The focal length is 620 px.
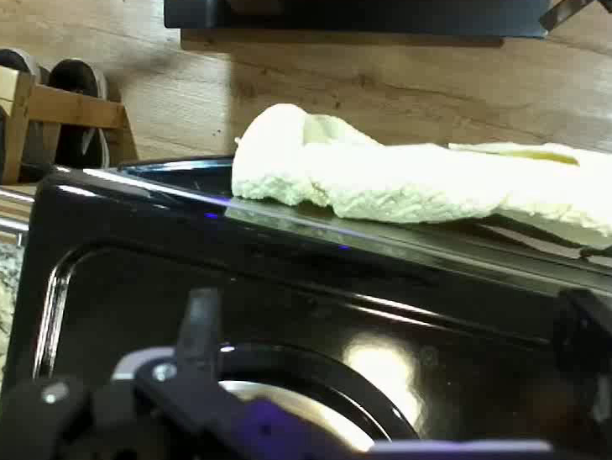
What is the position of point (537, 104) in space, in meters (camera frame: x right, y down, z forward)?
(0.398, -0.215, 1.093)

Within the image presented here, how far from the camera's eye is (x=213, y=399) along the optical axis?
4.10 inches

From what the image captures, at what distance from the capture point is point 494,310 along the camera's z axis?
0.293m

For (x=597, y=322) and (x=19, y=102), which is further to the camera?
(x=19, y=102)

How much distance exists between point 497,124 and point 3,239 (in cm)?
90.9

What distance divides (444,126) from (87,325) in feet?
2.960

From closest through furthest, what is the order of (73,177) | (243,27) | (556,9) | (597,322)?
(597,322) → (73,177) → (556,9) → (243,27)

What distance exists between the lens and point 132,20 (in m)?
1.094

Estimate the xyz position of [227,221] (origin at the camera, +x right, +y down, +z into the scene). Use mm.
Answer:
(-37, -4, 289)

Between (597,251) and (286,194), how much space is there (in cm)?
19.2

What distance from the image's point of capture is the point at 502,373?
0.302m

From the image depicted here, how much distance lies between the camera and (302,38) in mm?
1084

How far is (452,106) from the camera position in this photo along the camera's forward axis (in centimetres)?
109.5

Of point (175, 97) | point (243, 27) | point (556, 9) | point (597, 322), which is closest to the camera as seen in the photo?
point (597, 322)

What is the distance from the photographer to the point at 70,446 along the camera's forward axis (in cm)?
9.4

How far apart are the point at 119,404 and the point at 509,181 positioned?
11.37 inches

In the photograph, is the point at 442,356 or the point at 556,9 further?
the point at 556,9

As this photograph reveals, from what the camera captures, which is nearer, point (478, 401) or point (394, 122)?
point (478, 401)

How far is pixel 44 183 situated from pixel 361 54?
34.23 inches

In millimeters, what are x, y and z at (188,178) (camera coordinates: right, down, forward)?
(-66, -29, 344)

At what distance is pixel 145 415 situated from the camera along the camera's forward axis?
0.351 ft

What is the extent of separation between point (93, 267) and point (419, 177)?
182 mm

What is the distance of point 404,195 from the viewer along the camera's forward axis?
35.3cm
